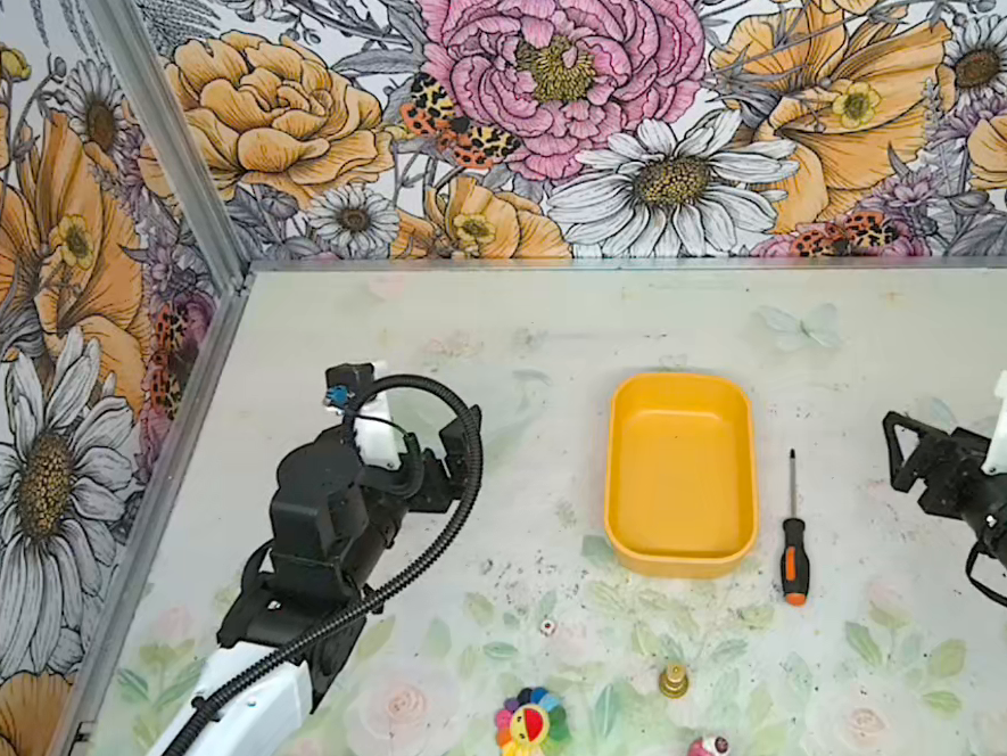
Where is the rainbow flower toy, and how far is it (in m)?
(531, 725), 0.823 m
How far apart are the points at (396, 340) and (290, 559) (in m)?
0.570
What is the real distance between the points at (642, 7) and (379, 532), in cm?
64.8
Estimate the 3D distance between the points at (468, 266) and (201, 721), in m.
0.836
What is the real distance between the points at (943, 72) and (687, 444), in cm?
54.6
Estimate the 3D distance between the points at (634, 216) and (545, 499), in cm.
43.8
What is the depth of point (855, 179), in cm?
116.8
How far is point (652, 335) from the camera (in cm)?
116.2
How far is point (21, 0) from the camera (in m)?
0.838
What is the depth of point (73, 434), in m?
0.914
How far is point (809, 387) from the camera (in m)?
1.110
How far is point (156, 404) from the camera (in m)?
1.084
